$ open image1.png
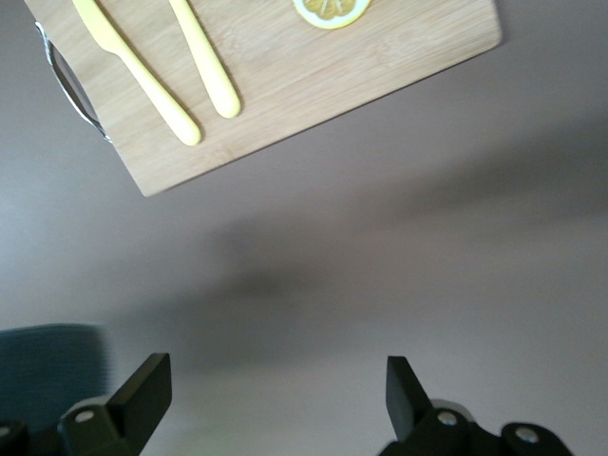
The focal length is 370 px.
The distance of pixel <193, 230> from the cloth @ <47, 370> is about 18 cm.
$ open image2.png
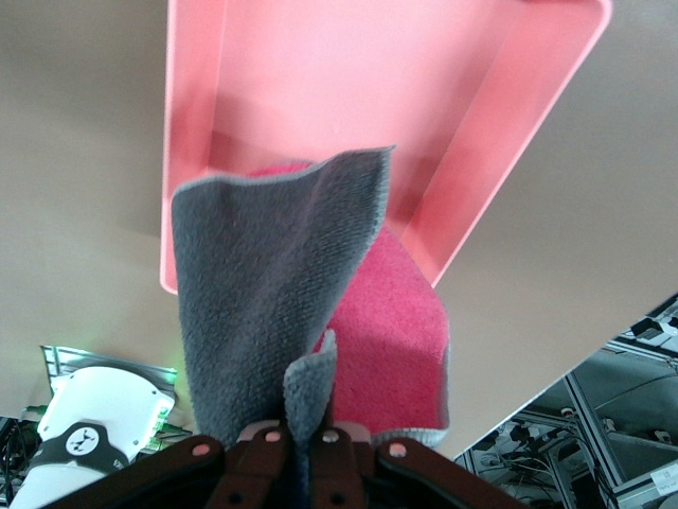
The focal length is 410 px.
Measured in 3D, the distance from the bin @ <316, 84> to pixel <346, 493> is 33 cm.
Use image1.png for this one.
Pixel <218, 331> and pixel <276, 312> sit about 9 cm from each other.
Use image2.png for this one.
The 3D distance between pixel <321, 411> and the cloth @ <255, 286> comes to 7 cm.
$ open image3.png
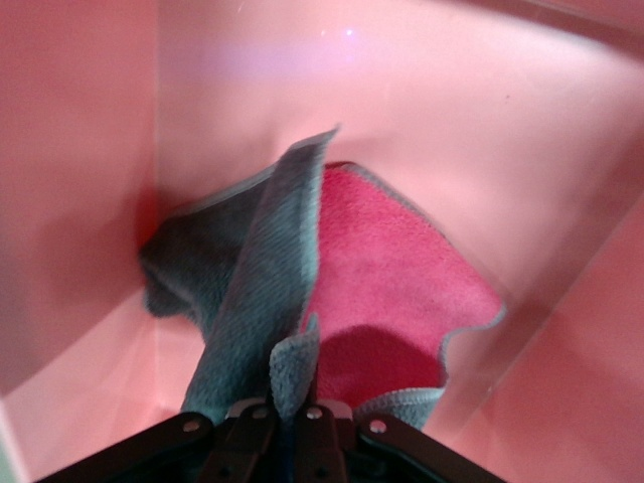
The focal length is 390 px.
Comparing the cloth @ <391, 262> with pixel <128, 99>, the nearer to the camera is pixel <128, 99>.
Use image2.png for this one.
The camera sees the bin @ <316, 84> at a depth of 35 cm.
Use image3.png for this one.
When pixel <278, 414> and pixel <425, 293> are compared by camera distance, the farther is pixel <425, 293>.
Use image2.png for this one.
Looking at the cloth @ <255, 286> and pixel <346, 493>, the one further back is the cloth @ <255, 286>.
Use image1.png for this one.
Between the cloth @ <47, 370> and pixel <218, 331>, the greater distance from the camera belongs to pixel <218, 331>.
